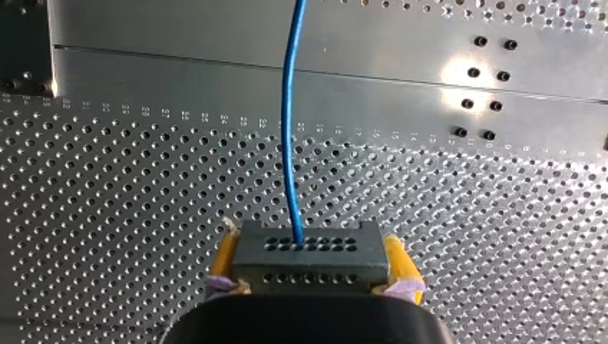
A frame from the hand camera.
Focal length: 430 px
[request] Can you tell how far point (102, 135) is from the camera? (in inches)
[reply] 18 in from the camera.
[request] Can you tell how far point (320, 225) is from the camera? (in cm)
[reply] It's roughly 49 cm from the lens.
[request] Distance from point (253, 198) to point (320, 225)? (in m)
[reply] About 0.08 m apart.
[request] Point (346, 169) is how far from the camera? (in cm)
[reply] 46 cm from the camera.
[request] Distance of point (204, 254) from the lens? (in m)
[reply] That's 0.49 m.
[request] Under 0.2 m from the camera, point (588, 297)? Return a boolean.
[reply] False
